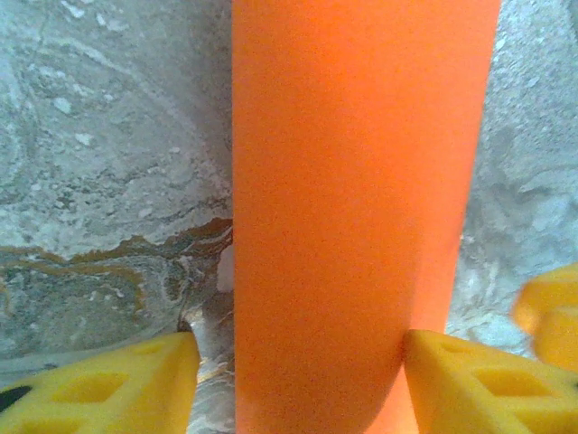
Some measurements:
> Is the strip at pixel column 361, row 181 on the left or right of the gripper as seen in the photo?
right
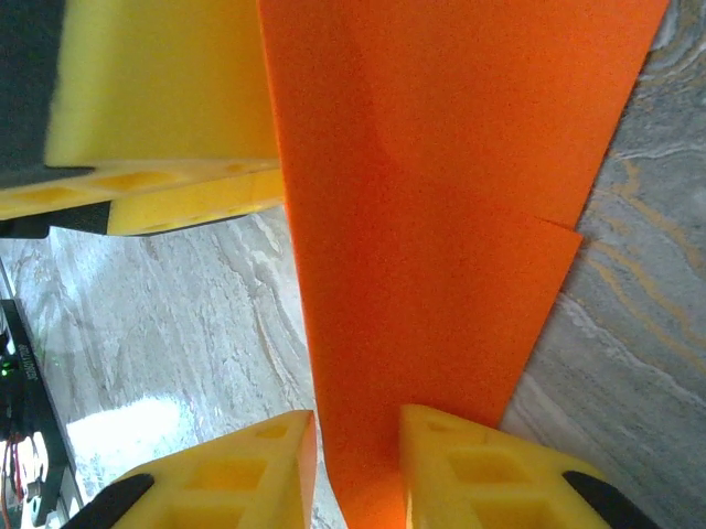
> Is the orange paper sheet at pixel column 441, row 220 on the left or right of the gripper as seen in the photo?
right
